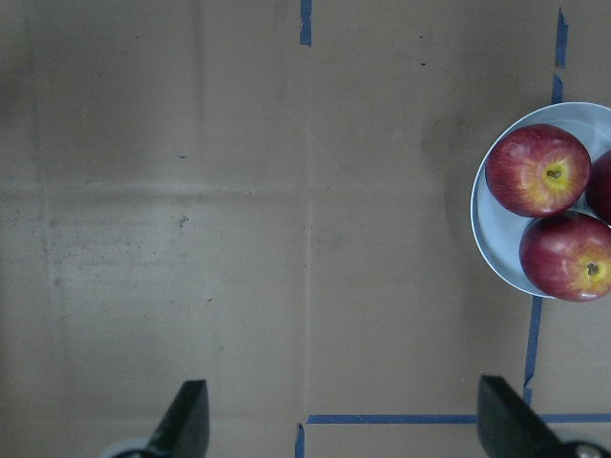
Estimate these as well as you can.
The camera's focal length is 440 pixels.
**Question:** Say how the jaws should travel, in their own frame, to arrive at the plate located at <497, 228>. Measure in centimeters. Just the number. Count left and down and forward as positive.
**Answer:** [-16.8, -3.4, 26.4]

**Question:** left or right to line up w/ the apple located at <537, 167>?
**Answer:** right

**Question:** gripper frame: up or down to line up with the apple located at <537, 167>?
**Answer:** up

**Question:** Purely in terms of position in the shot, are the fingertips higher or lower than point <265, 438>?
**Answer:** higher

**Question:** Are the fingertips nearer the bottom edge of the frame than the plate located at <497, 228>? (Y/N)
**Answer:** Y

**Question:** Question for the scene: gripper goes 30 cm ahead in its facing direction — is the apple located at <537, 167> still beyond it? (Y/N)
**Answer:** N

